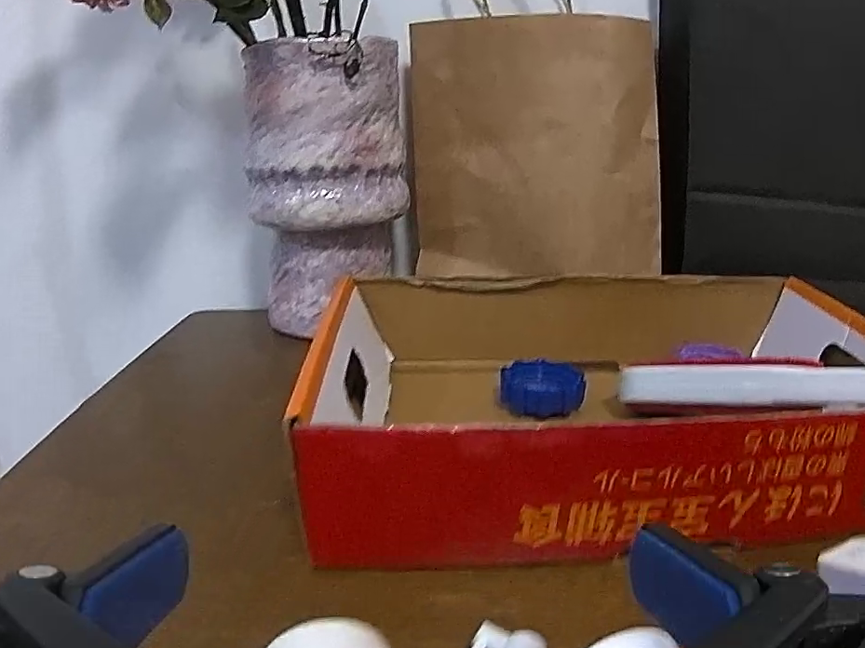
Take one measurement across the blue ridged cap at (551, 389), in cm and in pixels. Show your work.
Actual size ≈ 5.3 cm
Edges: (499, 389), (585, 389)
Size in the image = 585 − 499 = 86 px
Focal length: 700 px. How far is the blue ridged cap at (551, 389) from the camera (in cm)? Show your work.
Depth = focal length × actual size / size in the image = 700 × 5.3 / 86 = 43.1 cm
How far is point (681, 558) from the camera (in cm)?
11.5
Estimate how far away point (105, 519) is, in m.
0.320
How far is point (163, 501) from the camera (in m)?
0.339
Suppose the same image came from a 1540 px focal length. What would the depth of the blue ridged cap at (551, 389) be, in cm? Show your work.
Depth = focal length × actual size / size in the image = 1540 × 5.3 / 86 = 94.9 cm
